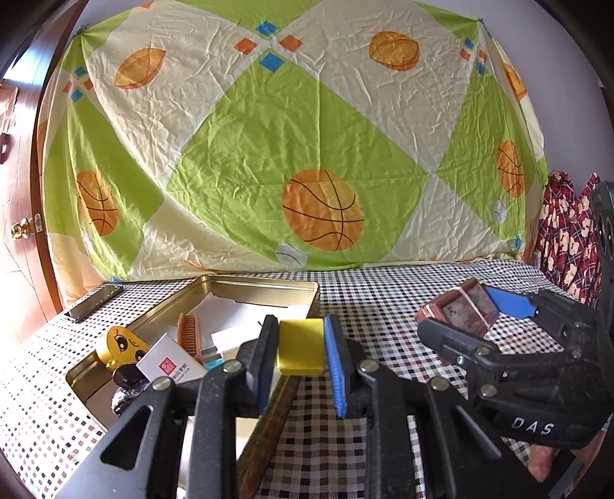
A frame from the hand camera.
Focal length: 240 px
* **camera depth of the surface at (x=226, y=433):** 5 centimetres
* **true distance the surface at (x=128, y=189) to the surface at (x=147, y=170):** 6 centimetres
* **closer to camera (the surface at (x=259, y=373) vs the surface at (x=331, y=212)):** the surface at (x=259, y=373)
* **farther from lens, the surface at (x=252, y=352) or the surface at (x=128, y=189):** the surface at (x=128, y=189)
